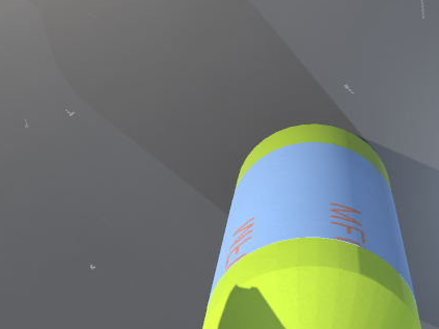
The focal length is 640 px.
Of the point at (411, 14) and the point at (231, 163), the more distant from the viewpoint is the point at (231, 163).
Out of the bottle at pixel (312, 275) and the point at (126, 87), closest to the camera is the bottle at pixel (312, 275).
Between the point at (187, 318) and the point at (194, 97), the nearer to the camera turns out to be the point at (194, 97).
From the bottle at pixel (312, 275) to the point at (56, 29) it is 123 millimeters.
Along the camera's viewing axis, the point at (103, 235) is 248 millimeters out.
The estimated depth of the point at (56, 29) from the camera is 215 millimeters.
